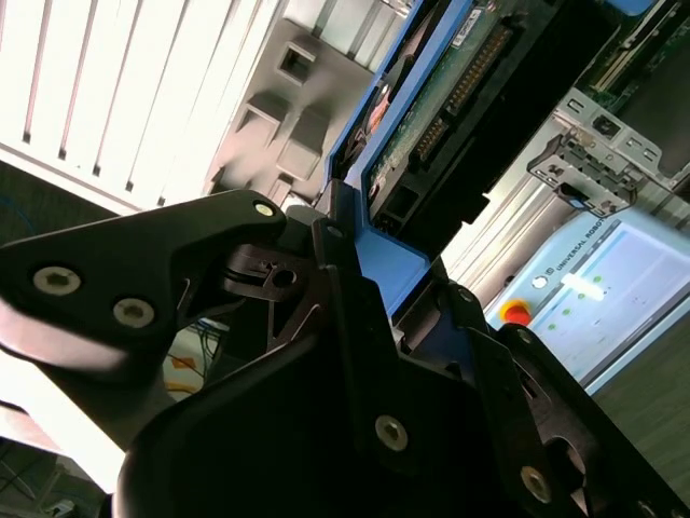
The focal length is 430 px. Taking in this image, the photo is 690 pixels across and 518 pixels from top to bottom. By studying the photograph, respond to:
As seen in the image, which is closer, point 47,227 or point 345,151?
point 345,151

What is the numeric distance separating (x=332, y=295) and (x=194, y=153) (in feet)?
1.461

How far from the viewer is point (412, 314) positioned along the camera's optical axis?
0.134 metres

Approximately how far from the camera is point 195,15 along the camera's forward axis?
16.17 inches

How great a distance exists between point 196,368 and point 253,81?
1.387 meters

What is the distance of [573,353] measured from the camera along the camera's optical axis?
0.579 meters

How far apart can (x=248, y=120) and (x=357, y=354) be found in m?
0.412

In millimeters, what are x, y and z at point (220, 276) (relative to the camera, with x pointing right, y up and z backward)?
(-30, -5, -103)

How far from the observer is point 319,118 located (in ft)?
1.466

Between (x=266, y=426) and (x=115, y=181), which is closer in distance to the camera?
(x=266, y=426)

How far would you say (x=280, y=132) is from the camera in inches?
17.96

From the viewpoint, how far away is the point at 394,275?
0.133 metres

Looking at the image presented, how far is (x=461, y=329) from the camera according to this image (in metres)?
0.107

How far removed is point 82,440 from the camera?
0.066 meters

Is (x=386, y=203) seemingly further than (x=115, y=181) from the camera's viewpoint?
No

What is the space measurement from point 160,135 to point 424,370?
1.542 feet

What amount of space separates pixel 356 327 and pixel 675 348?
2097 mm

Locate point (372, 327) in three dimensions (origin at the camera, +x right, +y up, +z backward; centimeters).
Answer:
(0.6, -1.4, -8.6)

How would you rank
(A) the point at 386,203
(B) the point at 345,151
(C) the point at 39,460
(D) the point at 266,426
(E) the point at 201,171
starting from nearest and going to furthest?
1. (D) the point at 266,426
2. (A) the point at 386,203
3. (B) the point at 345,151
4. (E) the point at 201,171
5. (C) the point at 39,460

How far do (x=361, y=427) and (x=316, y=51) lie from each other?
0.419 m

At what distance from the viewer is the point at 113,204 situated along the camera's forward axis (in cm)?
51.9

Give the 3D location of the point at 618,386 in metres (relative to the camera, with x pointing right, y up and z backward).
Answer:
(1.171, -0.555, -1.802)

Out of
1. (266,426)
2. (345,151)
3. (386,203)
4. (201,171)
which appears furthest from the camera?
(201,171)
